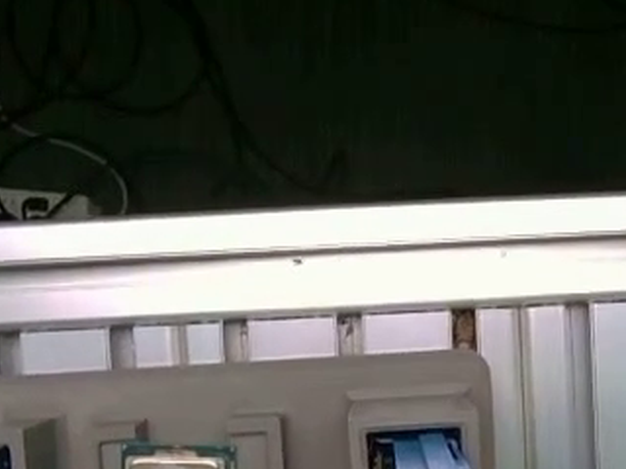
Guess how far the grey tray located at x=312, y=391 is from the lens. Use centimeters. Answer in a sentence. The depth of the grey tray located at x=312, y=391 is 26.3 cm.
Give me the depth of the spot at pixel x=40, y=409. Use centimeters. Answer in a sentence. The spot at pixel x=40, y=409 has a depth from the camera of 27.0 cm.
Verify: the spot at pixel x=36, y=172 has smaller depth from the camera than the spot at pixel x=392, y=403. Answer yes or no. no
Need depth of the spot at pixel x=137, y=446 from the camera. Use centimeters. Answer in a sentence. Along the camera's viewing axis, the spot at pixel x=137, y=446 is 25.6 cm out.
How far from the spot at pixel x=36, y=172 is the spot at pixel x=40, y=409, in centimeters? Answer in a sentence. As the crow flies, the spot at pixel x=40, y=409 to the spot at pixel x=36, y=172 is 95.7 cm.
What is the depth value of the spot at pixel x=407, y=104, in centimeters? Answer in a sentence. From the look of it, the spot at pixel x=407, y=104 is 111.1 cm from the camera.
